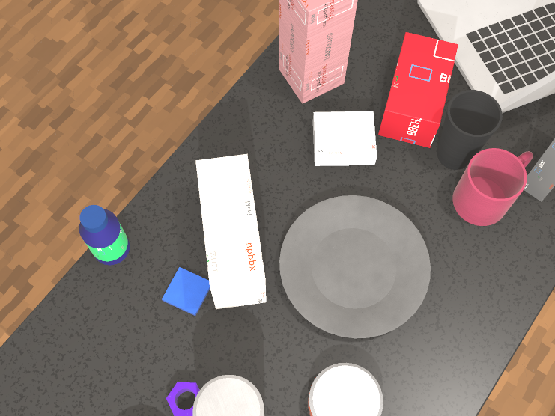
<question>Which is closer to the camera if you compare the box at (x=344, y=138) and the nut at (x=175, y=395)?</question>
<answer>The nut.</answer>
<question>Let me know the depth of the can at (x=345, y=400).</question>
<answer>816 mm.</answer>
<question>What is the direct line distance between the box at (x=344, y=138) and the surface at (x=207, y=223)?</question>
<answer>239 mm.</answer>
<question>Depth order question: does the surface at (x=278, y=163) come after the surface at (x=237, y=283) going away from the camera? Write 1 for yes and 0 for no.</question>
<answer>1</answer>
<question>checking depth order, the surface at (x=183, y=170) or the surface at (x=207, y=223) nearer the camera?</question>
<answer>The surface at (x=207, y=223).</answer>
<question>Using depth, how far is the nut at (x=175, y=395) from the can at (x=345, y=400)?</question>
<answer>197 mm.</answer>
